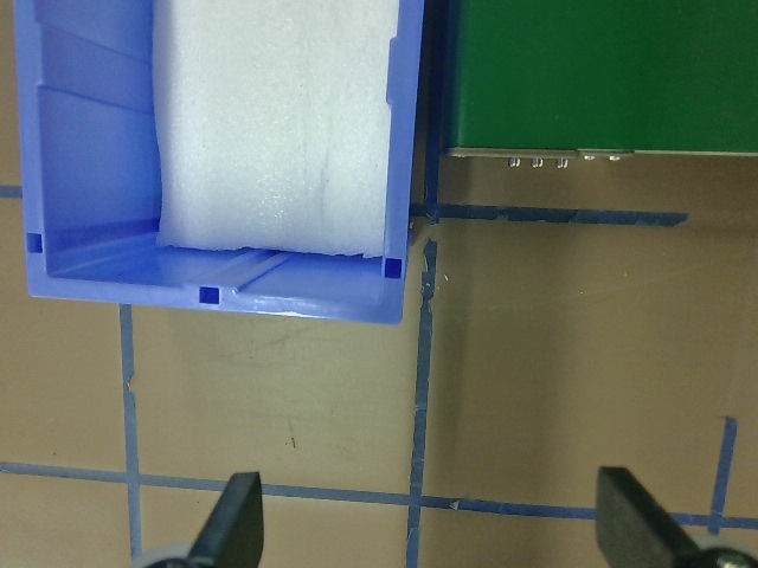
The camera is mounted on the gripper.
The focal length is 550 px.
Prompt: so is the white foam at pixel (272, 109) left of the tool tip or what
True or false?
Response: true

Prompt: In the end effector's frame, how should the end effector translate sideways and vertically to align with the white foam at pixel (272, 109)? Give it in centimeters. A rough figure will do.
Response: left: 9 and up: 16

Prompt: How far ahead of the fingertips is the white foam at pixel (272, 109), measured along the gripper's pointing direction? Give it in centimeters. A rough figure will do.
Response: 24

